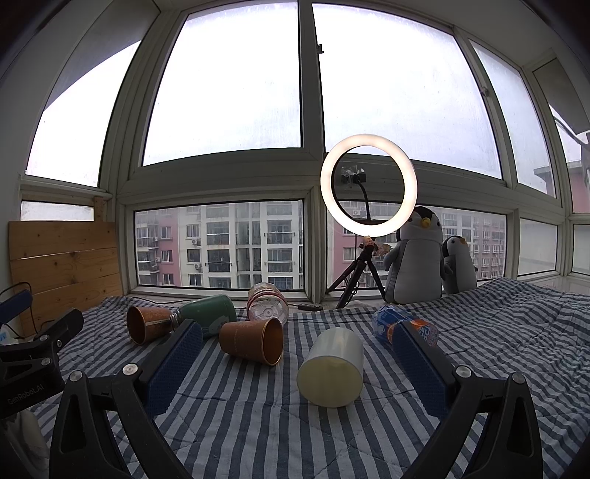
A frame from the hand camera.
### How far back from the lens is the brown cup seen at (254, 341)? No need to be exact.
roughly 30cm

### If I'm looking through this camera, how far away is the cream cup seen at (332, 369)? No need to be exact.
roughly 22cm

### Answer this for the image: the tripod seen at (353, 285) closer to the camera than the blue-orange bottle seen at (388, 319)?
no

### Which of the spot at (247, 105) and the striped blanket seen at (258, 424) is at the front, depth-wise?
the striped blanket seen at (258, 424)

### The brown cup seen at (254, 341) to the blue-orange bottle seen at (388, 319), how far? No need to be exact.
roughly 22cm

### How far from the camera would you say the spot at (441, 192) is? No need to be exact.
roughly 62cm

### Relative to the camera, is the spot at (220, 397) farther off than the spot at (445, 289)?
no

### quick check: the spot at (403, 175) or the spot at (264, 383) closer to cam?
the spot at (264, 383)

